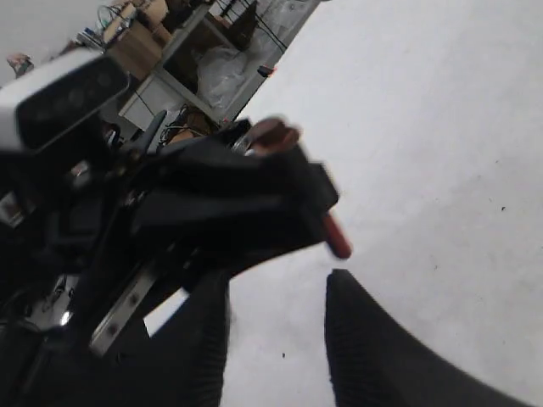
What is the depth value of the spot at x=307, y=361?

33 cm or so.

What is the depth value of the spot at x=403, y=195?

36 cm or so.

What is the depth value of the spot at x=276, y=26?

247 cm or so.

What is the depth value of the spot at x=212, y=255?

17 cm or so.

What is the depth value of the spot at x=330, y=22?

70 cm or so.

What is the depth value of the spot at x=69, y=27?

329 cm or so.

